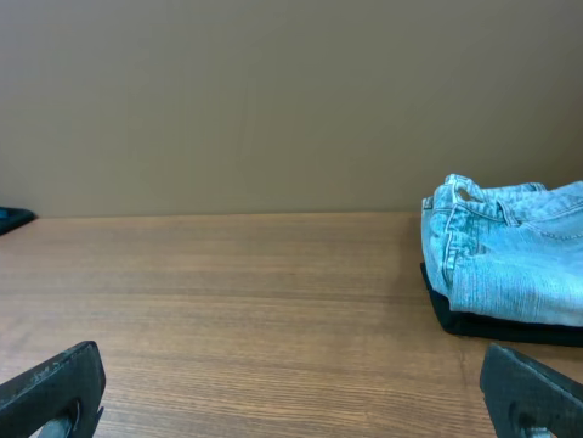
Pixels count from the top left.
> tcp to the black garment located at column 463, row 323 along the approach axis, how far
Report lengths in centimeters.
21.5 cm or so.
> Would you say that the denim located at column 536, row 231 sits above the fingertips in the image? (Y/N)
Y.
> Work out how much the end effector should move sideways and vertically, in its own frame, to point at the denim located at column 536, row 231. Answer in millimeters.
The in-plane displacement from the gripper axis to the denim located at column 536, row 231 amounts to 254 mm to the right and 120 mm down.
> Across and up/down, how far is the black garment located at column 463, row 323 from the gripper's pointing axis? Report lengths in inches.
Shift 5.8 in to the right and 6.5 in down.
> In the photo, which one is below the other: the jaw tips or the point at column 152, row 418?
In the photo, the point at column 152, row 418 is below the jaw tips.
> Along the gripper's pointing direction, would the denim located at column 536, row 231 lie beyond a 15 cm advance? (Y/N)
Y
